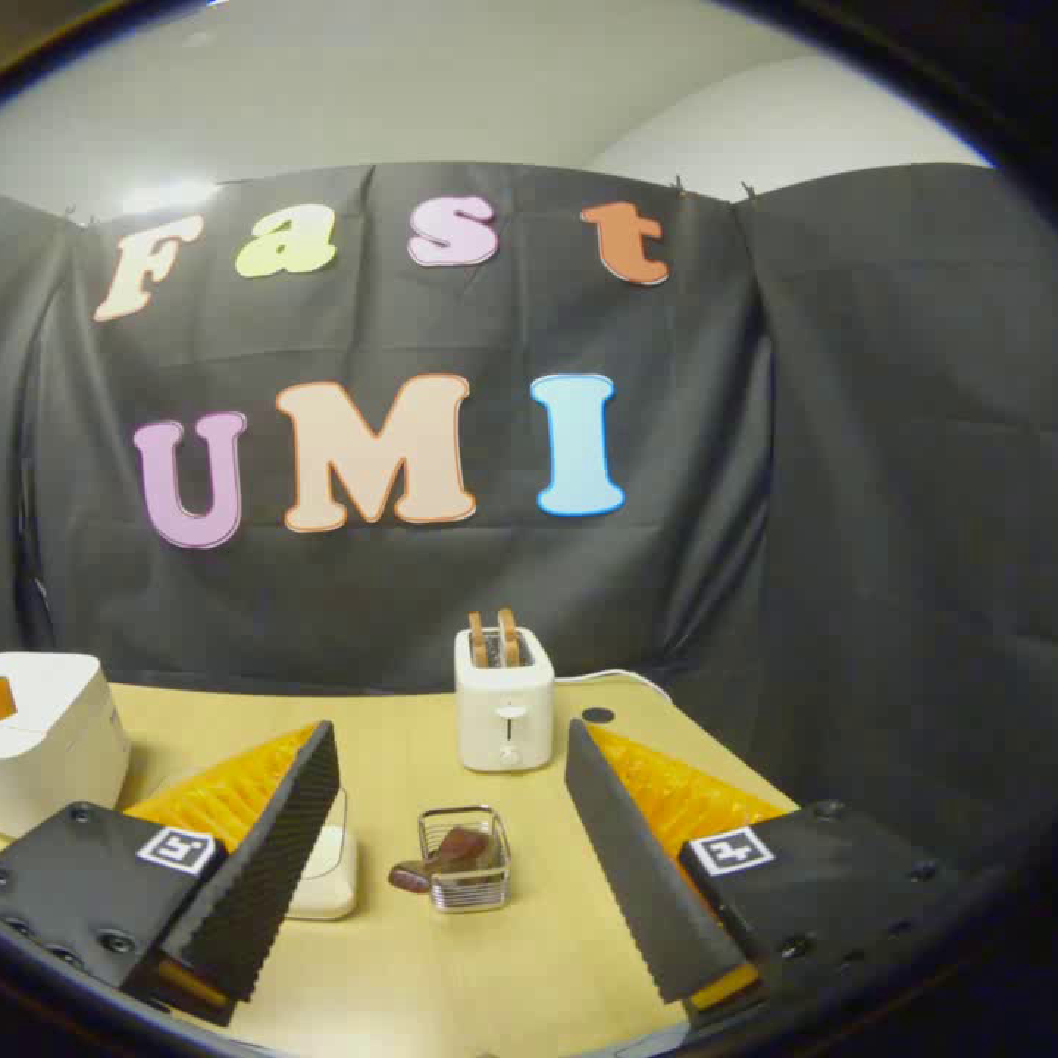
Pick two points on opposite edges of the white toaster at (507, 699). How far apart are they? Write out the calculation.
True span ≈ 11.9 cm
Edges: (456, 701), (552, 698)
Span in pixels = √((552 − 456)² + (701 − 698)²) = 96 px
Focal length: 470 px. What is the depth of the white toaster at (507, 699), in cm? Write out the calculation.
Depth = focal length × true span ÷ span in pixels = 470 × 11.9 ÷ 96 = 58.3 cm
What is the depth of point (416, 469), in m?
0.870
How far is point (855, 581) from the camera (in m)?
0.690
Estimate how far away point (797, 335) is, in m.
0.778
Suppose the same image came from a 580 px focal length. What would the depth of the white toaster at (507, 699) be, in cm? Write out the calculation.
Depth = focal length × true span ÷ span in pixels = 580 × 11.9 ÷ 96 = 71.9 cm
